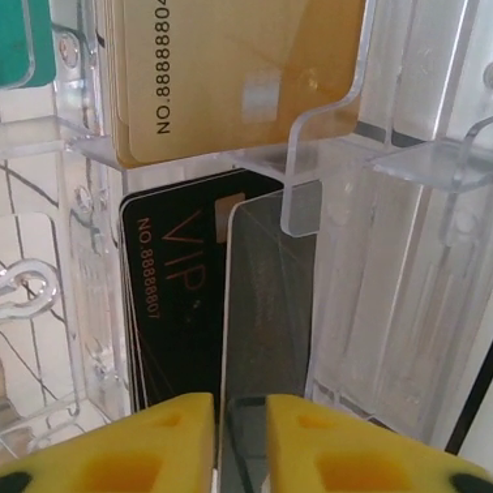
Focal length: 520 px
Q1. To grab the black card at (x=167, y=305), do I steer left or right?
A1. Left.

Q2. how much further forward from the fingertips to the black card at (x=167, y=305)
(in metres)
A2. 0.029 m.

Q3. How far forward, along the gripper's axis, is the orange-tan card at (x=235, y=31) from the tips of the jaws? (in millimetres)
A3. 34 mm.

